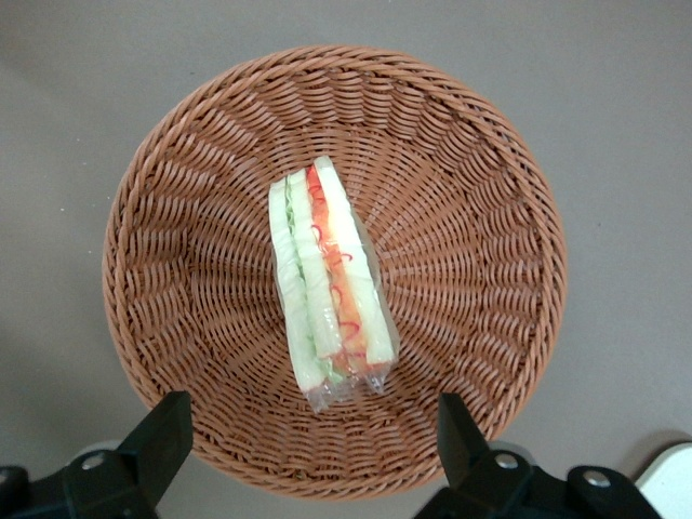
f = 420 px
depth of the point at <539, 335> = 26.3 cm
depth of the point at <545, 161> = 31.0 cm
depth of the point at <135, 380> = 27.3 cm
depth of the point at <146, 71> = 29.8 cm
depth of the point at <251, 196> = 29.9 cm
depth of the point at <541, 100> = 30.4 cm
